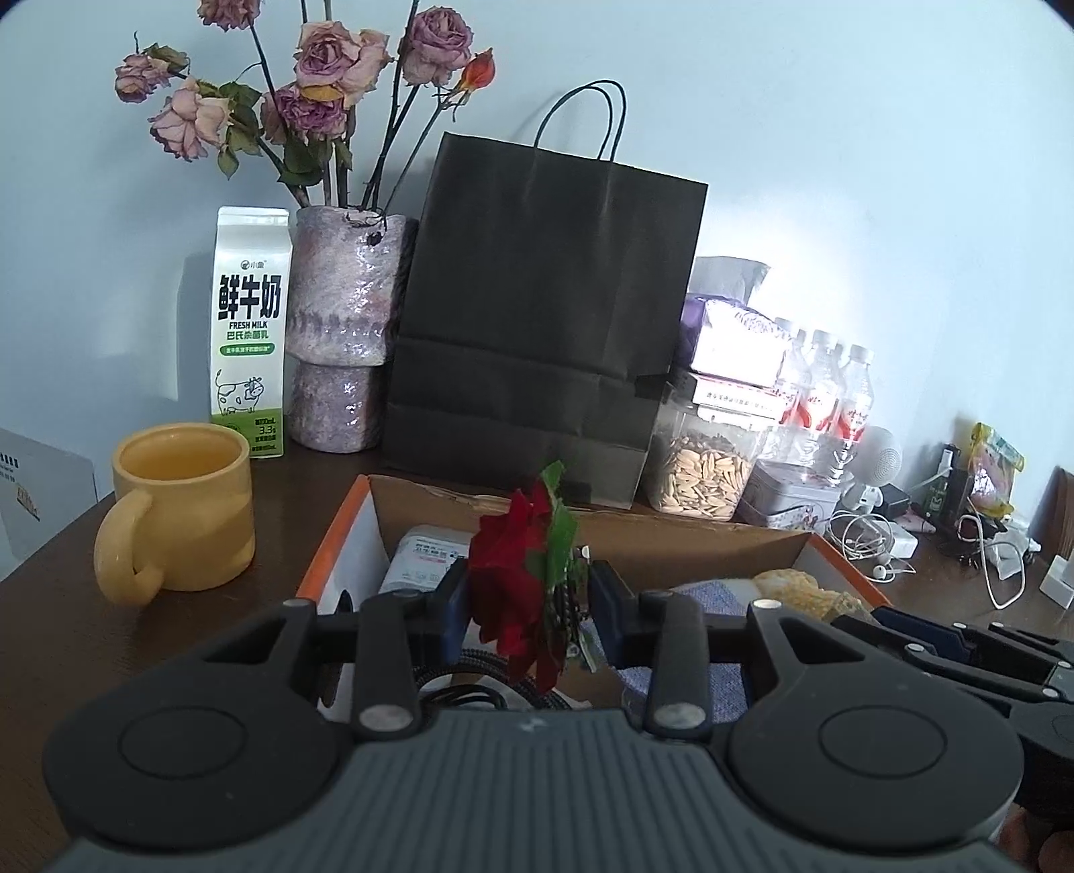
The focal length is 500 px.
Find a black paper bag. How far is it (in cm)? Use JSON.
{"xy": [550, 270], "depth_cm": 43.4}
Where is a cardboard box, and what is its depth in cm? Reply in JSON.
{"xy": [650, 550], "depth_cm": 32.6}
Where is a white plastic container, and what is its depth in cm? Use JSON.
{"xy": [777, 489], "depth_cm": 48.2}
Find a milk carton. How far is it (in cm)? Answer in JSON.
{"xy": [252, 264], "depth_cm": 36.1}
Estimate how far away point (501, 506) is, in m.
0.306
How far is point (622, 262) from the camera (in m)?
0.429
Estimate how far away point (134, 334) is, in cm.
53.1
